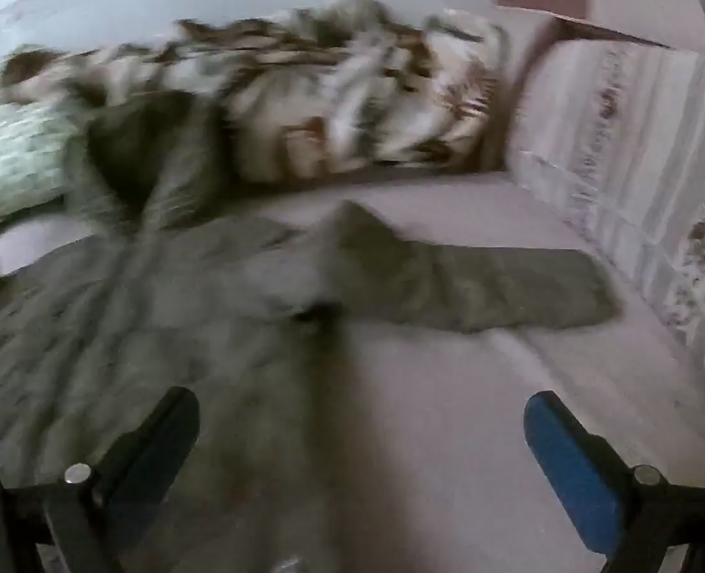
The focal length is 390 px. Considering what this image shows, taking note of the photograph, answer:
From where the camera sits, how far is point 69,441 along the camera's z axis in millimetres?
263

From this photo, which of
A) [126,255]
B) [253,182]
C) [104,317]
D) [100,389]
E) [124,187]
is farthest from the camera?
[253,182]

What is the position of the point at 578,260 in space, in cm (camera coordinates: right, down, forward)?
(30.0, -3.3, 45.7)

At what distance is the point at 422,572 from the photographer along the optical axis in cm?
22.3

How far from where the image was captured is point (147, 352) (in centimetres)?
35.9

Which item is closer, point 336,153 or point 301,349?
point 301,349

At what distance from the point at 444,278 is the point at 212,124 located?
44.4cm

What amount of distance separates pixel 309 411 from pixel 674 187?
479 millimetres

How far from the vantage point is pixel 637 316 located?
400mm

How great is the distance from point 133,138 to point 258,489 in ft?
1.934

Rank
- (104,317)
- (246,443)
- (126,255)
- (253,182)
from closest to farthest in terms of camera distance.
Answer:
(246,443)
(104,317)
(126,255)
(253,182)

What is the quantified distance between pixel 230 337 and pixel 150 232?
28.0 cm

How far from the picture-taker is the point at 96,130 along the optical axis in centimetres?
52.3

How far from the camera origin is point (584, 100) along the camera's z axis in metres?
0.491

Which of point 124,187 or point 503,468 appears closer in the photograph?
point 503,468

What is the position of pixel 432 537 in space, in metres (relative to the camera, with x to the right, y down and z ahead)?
(0.058, 0.186, 0.244)

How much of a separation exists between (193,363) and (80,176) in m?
0.431

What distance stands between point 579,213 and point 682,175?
0.214 m

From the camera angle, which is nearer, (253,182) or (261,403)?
(261,403)

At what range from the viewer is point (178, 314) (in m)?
0.404

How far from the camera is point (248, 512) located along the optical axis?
0.757 ft

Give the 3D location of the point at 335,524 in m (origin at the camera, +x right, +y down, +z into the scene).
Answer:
(-0.013, 0.179, 0.256)

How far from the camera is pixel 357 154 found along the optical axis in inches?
25.52
